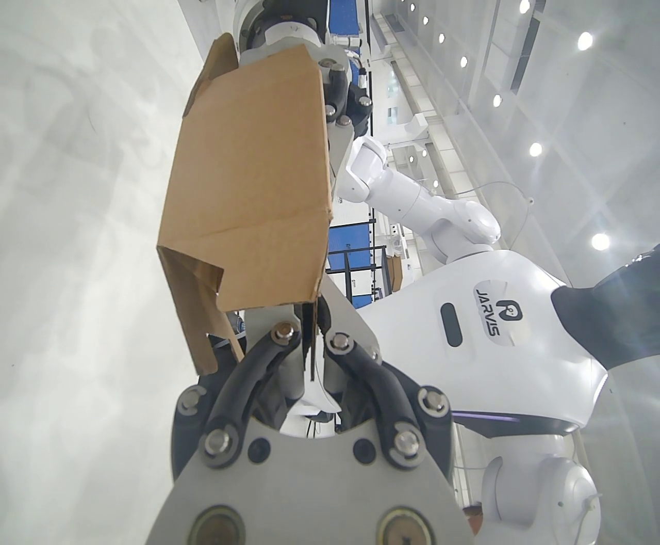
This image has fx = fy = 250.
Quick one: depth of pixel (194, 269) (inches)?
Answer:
4.2 inches.
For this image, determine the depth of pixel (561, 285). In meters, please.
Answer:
0.389 meters.
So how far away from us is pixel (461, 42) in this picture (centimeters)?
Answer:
418.0 centimeters.
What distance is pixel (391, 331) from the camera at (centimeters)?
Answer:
43.1 centimeters.
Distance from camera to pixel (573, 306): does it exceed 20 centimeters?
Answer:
Yes.
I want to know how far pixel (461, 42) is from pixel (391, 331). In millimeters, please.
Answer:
6314 millimeters.
